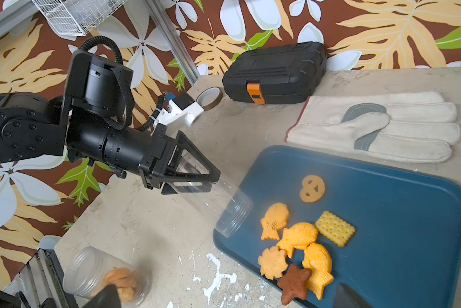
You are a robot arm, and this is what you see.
As pictured, are the gripper fingers to the right or the left of the blue tray at pixel <407, 211>? left
Does a forward move of 30cm leave the gripper's fingertips short of the brown star? Answer yes or no. no
Relative to the brown star, is the gripper positioned on the left or the right in this image? left
Within the camera frame, is the blue tray at pixel <407, 211> situated up or down from the brown star? up
